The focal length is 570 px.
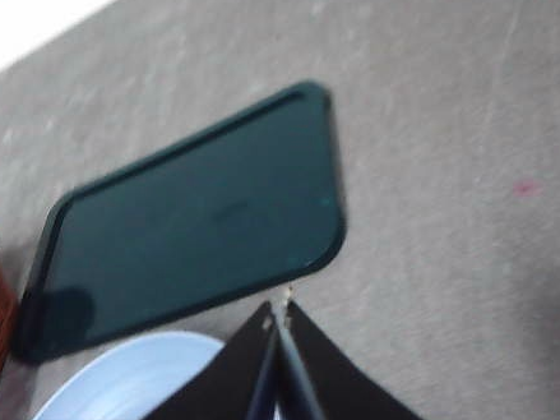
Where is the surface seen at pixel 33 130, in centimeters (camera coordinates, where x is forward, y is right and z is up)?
(64.8, -27.7, 8.9)

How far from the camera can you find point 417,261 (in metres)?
0.295

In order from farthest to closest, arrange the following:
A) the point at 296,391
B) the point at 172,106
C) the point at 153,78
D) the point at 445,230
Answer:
the point at 153,78, the point at 172,106, the point at 445,230, the point at 296,391

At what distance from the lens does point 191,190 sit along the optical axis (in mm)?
415

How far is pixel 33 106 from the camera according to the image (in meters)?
0.690

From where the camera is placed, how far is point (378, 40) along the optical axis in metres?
0.412

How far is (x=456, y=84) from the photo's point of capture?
34.8 cm

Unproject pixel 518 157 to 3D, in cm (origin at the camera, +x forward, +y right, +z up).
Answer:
(29.7, 12.3, 2.7)

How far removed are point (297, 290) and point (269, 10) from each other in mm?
300

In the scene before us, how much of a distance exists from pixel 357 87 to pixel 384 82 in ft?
0.066

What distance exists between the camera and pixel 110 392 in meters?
0.340

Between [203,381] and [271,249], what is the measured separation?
9.86 inches

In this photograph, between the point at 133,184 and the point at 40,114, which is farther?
the point at 40,114

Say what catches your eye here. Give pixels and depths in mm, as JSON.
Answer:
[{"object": "black tray", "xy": [190, 221], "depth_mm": 396}]

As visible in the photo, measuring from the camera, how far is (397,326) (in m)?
0.280

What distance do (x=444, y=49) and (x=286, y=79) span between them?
0.125m

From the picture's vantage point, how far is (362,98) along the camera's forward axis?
0.386 meters

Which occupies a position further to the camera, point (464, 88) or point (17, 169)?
point (17, 169)
